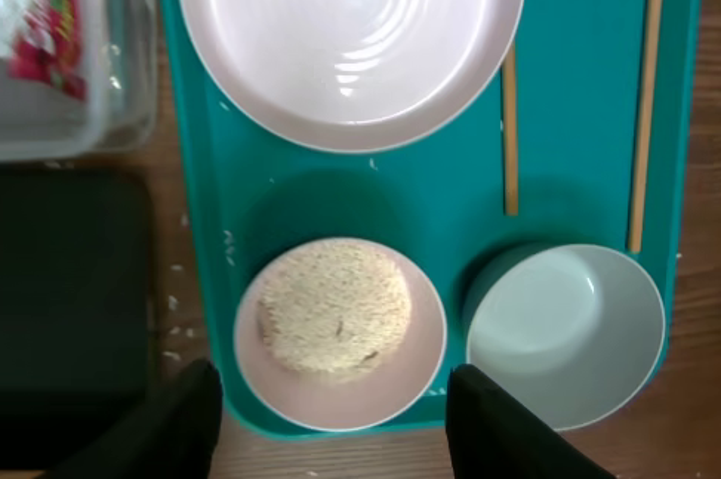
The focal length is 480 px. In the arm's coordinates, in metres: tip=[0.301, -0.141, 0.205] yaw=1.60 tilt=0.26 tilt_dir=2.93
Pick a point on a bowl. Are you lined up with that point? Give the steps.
Bowl: at (563, 311)
Where the gripper would land: (312, 200)
Gap right in the picture ≈ 0.170 m
Gap up in the picture ≈ -0.075 m
Picture right, in the arm's axes = (cos(yaw), sin(yaw)) = (cos(1.60), sin(1.60)) = (-0.029, 1.000)
Picture up, in the arm's axes = (-sin(yaw), cos(yaw)) = (-1.000, -0.029)
Move = gap right × picture right + gap up × picture up = 0.170 × (-0.029, 1.000) + (-0.075) × (-1.000, -0.029) = (0.070, 0.172) m
Goal = tip + move = (0.301, -0.141) + (0.070, 0.172) = (0.371, 0.031) m
Distance to move = √(0.070² + 0.172²) = 0.186 m
Lined up (within 0.02 m)? 0.186 ≥ 0.02, so no
